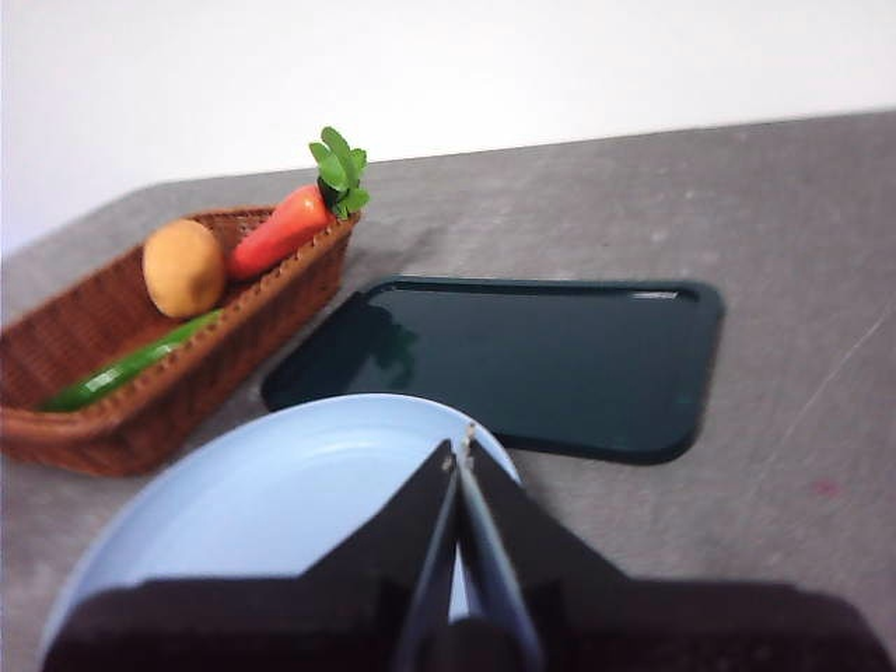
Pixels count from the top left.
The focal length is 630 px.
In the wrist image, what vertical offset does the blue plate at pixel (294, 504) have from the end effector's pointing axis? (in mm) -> down 123
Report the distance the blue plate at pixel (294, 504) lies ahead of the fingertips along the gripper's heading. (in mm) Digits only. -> 162
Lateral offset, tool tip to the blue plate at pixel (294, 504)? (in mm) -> left 83
